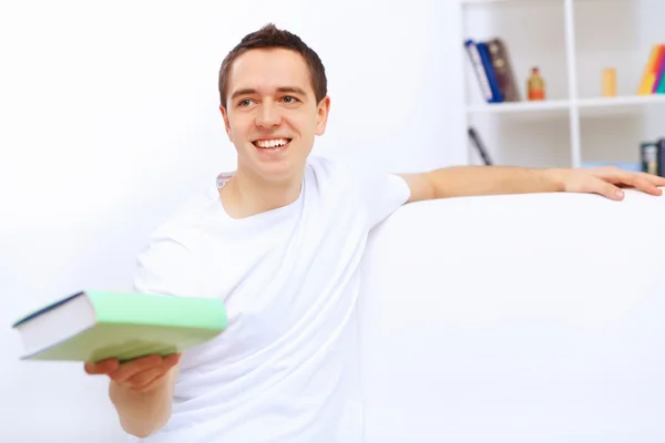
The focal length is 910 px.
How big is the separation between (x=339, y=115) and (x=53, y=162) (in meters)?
1.16

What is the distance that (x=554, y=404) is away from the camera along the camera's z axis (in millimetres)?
1739

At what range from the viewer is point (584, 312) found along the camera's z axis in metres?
1.74

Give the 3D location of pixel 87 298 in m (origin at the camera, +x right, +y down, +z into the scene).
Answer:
(-0.28, 0.09, 1.03)

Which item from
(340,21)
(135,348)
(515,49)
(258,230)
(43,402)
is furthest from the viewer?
(515,49)

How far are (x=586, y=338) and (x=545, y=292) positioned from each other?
11cm

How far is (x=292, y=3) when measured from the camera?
277cm

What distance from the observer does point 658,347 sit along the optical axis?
172 cm

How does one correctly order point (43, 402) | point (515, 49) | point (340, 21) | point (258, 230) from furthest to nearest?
point (515, 49) > point (340, 21) > point (43, 402) > point (258, 230)

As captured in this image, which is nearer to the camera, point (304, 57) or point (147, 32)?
point (304, 57)

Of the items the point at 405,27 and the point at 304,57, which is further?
the point at 405,27

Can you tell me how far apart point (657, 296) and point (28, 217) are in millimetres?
1351

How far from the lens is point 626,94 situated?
405 cm

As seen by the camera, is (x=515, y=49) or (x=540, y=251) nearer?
(x=540, y=251)

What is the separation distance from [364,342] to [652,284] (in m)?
0.56

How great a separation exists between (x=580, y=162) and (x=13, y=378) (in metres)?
2.55

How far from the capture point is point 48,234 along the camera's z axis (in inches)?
81.0

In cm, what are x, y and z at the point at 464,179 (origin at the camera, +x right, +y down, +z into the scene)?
(28, -9, 194)

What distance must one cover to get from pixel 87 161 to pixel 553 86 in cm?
258

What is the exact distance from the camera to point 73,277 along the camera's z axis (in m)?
2.07

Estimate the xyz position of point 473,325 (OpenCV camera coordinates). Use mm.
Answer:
(273, 200, 1761)

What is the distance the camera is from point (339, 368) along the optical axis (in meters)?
1.72

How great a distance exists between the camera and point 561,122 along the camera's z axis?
413cm
